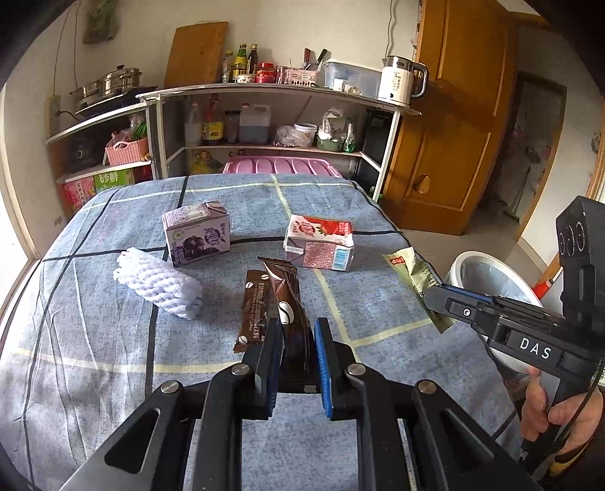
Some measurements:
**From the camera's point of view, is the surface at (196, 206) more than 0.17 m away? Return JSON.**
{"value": true}

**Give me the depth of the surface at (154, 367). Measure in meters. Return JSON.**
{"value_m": 0.147}

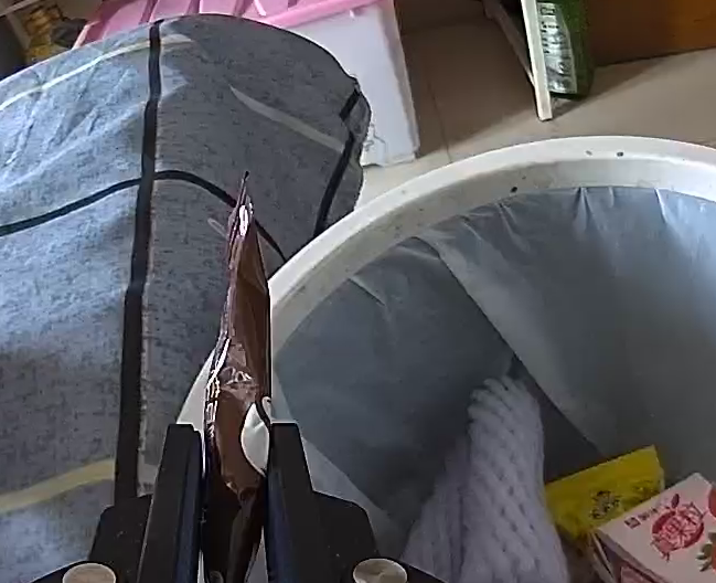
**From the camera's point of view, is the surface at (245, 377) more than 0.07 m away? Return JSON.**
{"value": true}

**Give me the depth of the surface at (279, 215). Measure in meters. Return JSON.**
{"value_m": 0.366}

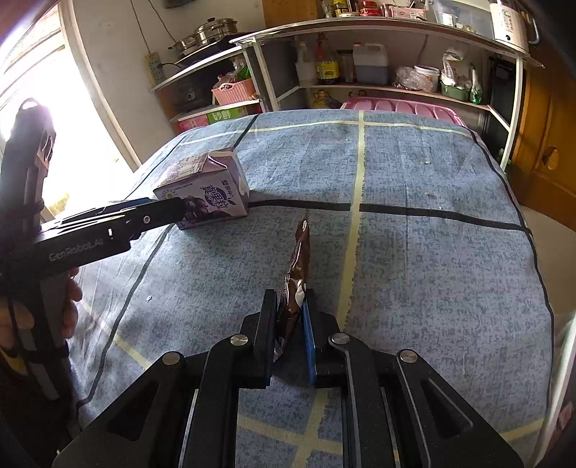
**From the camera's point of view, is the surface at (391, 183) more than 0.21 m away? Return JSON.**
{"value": false}

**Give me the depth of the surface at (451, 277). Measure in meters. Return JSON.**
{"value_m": 0.105}

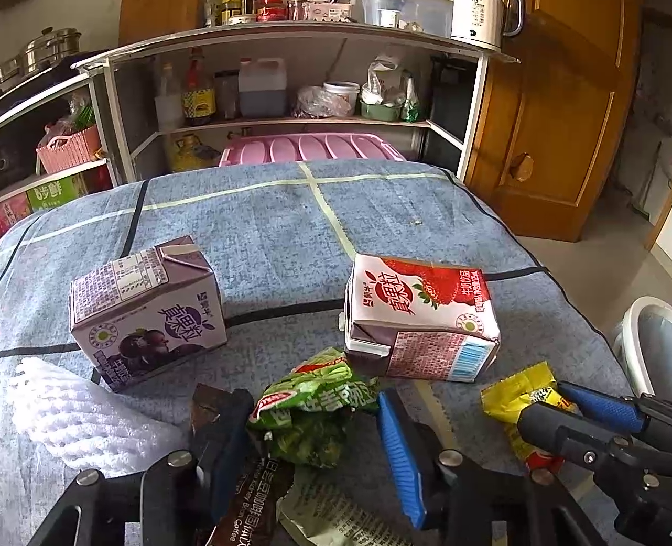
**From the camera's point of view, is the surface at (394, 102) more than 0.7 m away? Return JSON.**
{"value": true}

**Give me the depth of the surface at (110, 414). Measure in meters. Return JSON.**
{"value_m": 0.091}

